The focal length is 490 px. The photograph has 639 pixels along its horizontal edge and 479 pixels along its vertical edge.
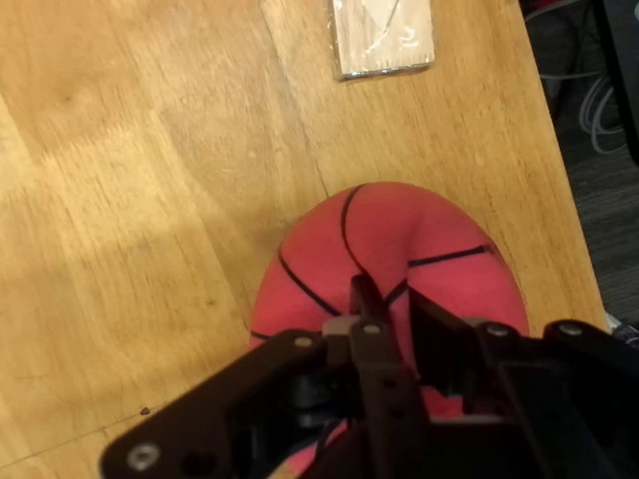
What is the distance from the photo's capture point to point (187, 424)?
9.1 centimetres

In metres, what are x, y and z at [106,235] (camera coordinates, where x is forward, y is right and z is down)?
(0.280, -0.125, -0.002)

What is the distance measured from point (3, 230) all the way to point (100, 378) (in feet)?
0.342

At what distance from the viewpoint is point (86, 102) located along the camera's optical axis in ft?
0.882

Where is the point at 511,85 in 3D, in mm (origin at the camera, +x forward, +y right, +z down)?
(295, 113, -91)

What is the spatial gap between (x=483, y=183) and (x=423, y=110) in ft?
0.192

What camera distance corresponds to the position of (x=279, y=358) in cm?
11.3

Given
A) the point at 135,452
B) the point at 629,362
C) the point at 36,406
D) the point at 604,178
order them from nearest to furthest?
the point at 135,452, the point at 629,362, the point at 36,406, the point at 604,178

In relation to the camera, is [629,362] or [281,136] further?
[281,136]

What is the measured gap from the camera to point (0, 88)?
0.263m

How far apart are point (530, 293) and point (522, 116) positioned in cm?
11.0

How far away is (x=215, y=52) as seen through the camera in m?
0.274

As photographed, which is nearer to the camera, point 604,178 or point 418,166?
point 418,166

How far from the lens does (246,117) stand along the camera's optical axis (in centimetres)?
28.1

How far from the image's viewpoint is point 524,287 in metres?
0.314

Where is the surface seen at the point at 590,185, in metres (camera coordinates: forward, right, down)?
(1.258, 0.676, -0.134)

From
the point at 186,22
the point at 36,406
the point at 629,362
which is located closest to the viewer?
the point at 629,362

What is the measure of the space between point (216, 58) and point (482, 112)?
159mm

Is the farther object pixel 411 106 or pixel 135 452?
pixel 411 106

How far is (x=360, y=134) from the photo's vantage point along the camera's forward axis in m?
0.290

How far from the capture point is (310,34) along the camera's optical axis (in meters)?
0.278

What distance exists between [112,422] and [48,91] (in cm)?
20.0

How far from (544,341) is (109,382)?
258mm
